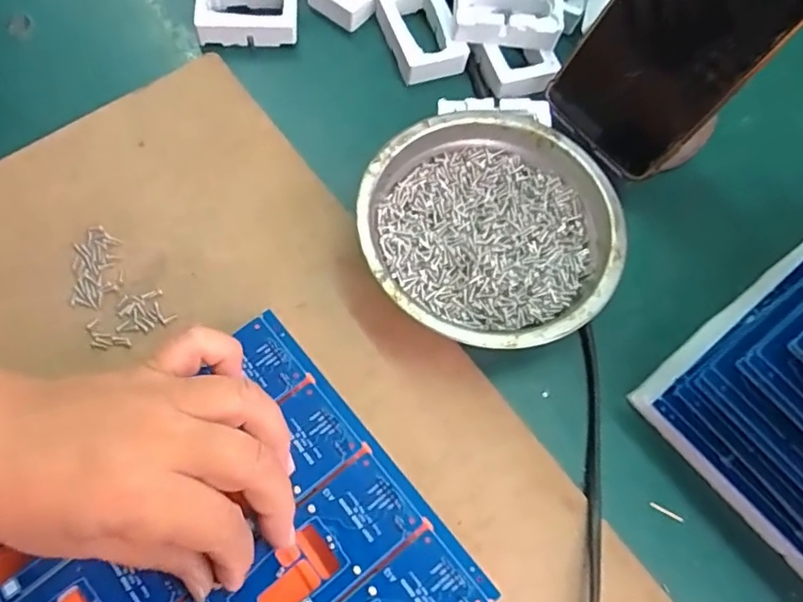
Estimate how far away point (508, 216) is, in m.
0.283
